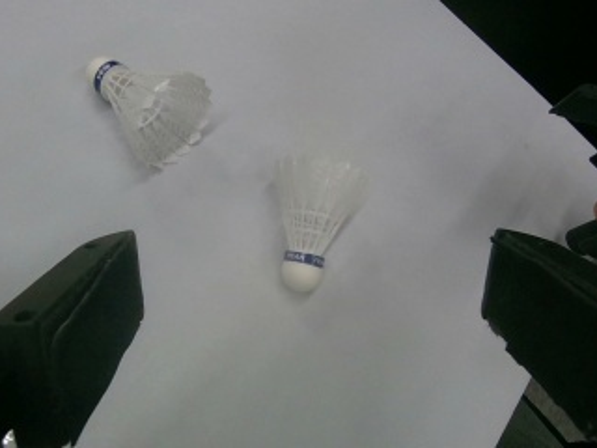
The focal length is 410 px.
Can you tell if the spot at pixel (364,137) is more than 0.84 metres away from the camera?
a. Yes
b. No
b
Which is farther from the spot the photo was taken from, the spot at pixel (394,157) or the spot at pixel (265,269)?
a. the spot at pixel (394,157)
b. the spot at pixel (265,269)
a
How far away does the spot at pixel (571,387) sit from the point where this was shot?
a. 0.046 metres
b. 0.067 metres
b
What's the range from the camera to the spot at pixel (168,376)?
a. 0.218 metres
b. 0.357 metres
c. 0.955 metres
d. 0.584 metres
a
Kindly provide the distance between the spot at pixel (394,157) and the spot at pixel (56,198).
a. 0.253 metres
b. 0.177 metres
a
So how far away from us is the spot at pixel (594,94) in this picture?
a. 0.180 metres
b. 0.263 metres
b
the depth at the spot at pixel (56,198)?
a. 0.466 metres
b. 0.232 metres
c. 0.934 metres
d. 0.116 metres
b
